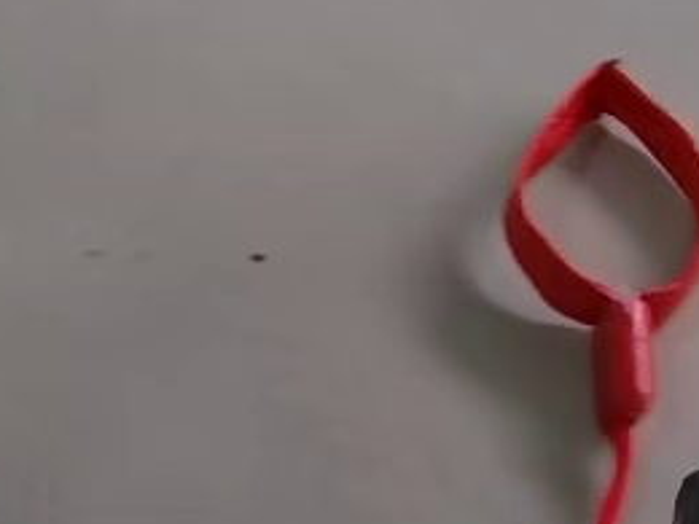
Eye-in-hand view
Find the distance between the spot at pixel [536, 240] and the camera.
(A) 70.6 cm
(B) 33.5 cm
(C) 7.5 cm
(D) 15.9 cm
D
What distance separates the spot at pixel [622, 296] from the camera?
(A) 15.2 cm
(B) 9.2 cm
A
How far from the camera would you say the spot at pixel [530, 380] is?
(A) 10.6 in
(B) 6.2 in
B
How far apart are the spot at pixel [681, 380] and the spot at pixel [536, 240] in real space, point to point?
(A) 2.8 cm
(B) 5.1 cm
A
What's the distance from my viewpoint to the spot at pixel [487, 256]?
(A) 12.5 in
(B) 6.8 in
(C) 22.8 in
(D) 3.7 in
B
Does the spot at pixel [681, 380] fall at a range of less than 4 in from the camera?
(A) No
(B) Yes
A
